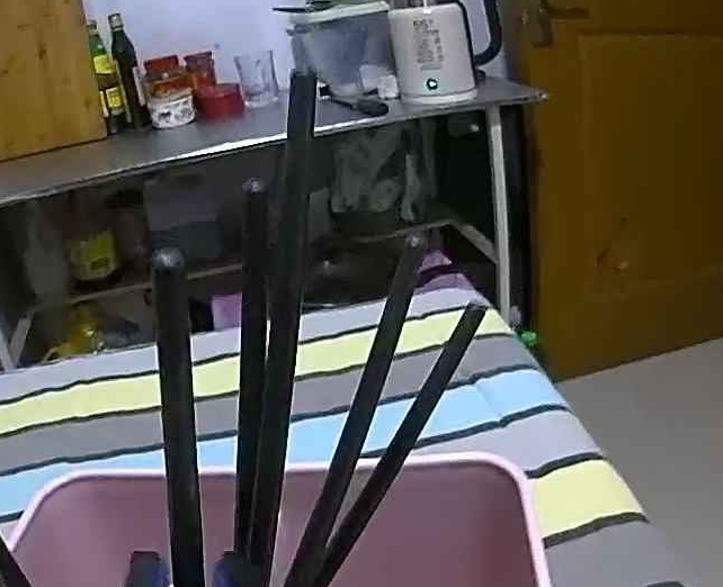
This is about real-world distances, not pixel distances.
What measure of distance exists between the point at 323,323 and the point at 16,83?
116.8cm

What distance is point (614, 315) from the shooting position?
1643 millimetres

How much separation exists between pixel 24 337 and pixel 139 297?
1.053 feet

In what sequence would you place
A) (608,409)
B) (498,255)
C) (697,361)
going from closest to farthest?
(498,255) < (608,409) < (697,361)

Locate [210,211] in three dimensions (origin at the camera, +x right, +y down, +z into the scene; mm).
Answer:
(-330, -184, 1512)

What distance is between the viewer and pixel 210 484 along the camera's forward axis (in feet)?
0.657

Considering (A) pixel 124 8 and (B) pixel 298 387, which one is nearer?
(B) pixel 298 387

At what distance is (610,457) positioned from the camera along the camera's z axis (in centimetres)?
142.0

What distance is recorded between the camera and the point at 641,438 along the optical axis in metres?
1.467

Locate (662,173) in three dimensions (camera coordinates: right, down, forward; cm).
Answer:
(73.0, -30.0, 153.3)

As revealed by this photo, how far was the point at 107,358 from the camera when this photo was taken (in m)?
0.552

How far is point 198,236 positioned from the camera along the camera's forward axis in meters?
1.511

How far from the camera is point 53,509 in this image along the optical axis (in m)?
0.193

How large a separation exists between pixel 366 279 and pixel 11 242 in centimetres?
76.0

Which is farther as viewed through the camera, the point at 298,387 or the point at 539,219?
the point at 539,219

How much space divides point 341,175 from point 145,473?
138.5 centimetres

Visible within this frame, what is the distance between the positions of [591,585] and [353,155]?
1.309m

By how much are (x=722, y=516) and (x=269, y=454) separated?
1.422 metres

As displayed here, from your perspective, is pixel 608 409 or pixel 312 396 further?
pixel 608 409

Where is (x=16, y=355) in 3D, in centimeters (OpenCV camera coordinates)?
(-66.9, 11.2, 123.0)

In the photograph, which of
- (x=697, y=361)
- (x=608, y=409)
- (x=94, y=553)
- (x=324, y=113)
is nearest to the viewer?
(x=94, y=553)

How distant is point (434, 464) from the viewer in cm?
19.6

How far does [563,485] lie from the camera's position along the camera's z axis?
368 mm
